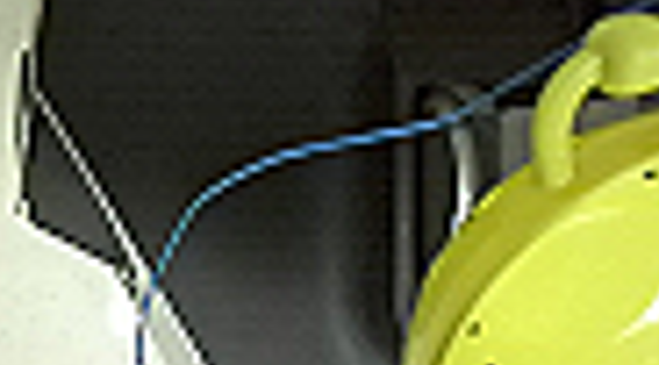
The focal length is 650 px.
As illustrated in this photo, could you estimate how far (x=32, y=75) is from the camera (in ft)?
1.240

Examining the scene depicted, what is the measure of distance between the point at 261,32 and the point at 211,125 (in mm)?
72

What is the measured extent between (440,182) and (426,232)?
32 millimetres

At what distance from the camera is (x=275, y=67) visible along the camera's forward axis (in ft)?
1.366

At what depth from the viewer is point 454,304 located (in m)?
0.147

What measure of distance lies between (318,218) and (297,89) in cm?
8.4

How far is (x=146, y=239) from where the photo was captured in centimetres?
37.9

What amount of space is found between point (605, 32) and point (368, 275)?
0.913 ft

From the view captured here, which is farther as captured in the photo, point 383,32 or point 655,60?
point 383,32

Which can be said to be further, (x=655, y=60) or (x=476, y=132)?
(x=476, y=132)

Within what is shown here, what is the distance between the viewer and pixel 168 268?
378mm

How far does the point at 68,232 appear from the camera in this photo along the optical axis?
0.436 meters

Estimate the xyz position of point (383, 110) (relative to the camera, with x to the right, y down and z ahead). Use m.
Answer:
(0.034, -0.046, 0.414)

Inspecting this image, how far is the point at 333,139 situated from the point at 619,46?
285 millimetres

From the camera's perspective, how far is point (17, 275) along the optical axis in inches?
26.36

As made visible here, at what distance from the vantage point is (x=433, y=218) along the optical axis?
37.1cm

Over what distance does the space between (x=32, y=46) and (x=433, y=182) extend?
0.830ft

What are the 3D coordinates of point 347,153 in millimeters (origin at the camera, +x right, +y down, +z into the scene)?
(11, -19, 412)

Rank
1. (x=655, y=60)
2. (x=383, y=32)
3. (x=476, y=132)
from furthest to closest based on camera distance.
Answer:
(x=383, y=32), (x=476, y=132), (x=655, y=60)

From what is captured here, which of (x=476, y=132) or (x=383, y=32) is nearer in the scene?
(x=476, y=132)

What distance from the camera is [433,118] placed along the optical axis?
14.56 inches

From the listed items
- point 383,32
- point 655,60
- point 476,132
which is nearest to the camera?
point 655,60

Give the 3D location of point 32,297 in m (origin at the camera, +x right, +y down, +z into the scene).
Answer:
(-0.312, 0.120, 0.674)
